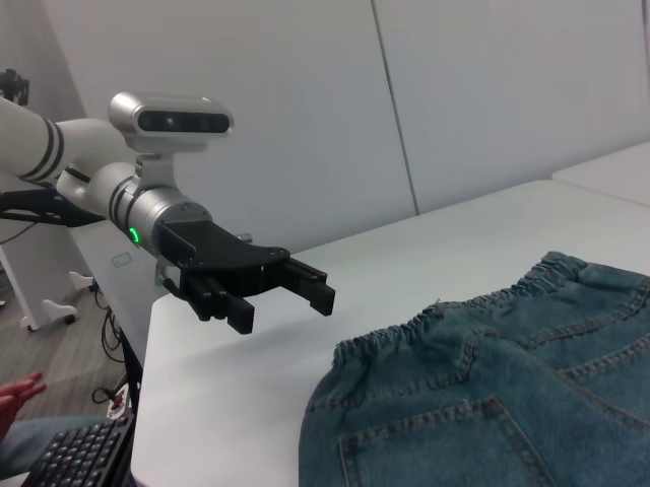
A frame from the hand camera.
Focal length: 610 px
Who's farther from the camera here, the point at column 266, row 178 or the waist at column 447, row 325?
The point at column 266, row 178
Estimate the real-world distance between the point at column 437, row 131 and the point at column 13, row 321.
2.632 m
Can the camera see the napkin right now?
No
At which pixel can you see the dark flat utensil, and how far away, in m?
Dark flat utensil not visible
